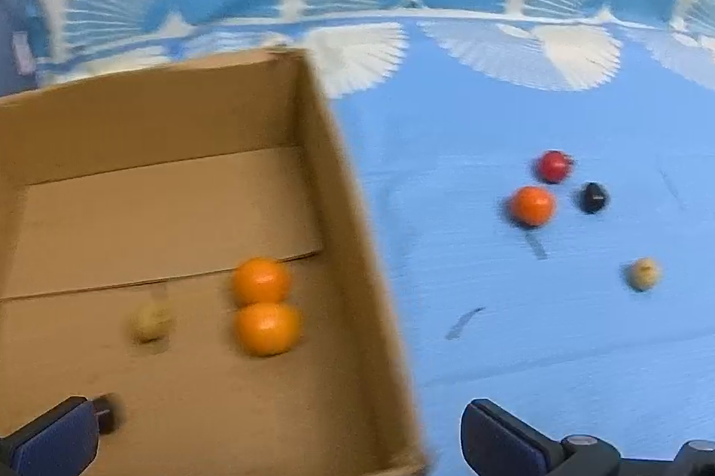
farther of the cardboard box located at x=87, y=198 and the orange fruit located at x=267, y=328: the cardboard box
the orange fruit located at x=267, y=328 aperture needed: 4.3 cm
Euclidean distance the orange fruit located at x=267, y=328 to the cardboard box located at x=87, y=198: 22.8 cm
